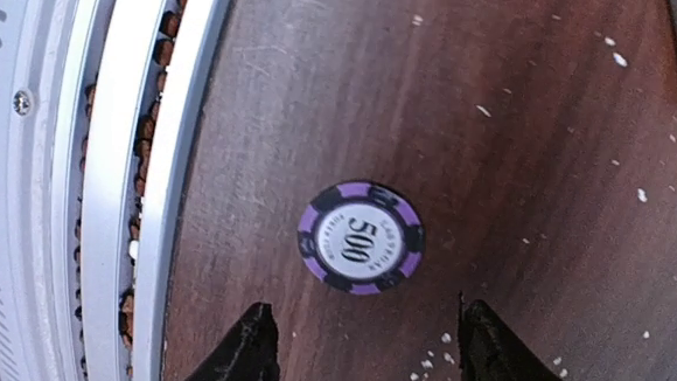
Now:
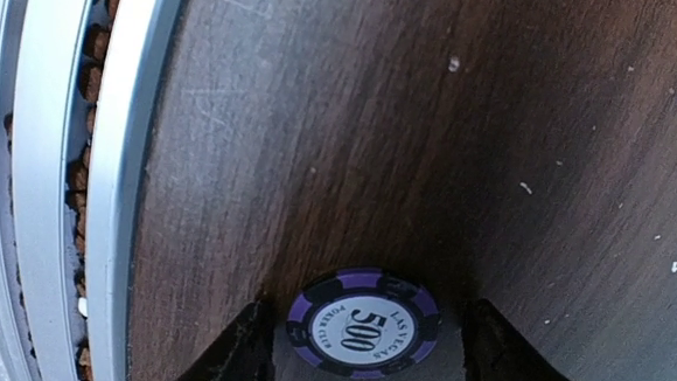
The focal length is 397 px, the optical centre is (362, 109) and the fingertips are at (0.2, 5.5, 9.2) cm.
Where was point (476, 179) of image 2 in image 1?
[442, 102]
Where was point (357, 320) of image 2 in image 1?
[354, 229]
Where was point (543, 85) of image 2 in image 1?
[485, 32]
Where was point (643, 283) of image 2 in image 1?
[612, 210]
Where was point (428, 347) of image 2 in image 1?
[414, 260]
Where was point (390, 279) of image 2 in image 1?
[377, 189]
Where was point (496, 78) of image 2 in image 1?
[448, 28]
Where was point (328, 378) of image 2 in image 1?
[333, 294]
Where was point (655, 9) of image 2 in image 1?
out of view
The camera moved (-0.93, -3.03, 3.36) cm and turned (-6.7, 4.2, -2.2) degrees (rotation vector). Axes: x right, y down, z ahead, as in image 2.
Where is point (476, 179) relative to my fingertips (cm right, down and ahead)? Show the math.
Match in image 1: (442, 102)
Lens distortion: small
With the camera's turn undone = (442, 102) rotated by (6.7, -4.2, 2.2) degrees = (414, 58)
Shift in y = 58 - 179 = -121 px
Pixels from centre = 58 - 109 = -51 px
Depth = (focal length * move down - pixels from centre * move ahead) / shift = (397 * (-3.03) - (-51) * 3.36) / (-121) = (-1202.91 - (-171.36)) / (-121) = -1031.55 / (-121) = 8.5 cm
Right of the camera = (x - centre x) * depth / focal length = (476 - 362) * 8.5 / 397 = 2.4 cm
Down from the camera = (y - centre y) * depth / focal length = (179 - 109) * 8.5 / 397 = 1.5 cm
From the fingertips = (right, down, depth) - fingertips = (2.4, 1.5, 8.5) - (0.2, 5.5, 9.2) = (2.2, -4.0, -0.7) cm
Between the fingers? no
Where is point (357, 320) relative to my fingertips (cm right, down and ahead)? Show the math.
Match in image 1: (354, 229)
Lens distortion: too large to triangulate
Estimated depth ~ 9.0 cm
Right of the camera ~ -0.1 cm
Down from the camera ~ 5.3 cm
From the fingertips = (right, down, depth) - fingertips = (-0.1, 5.3, 9.0) - (0.2, 5.5, 9.2) = (-0.3, -0.2, -0.2) cm
Between the fingers? yes
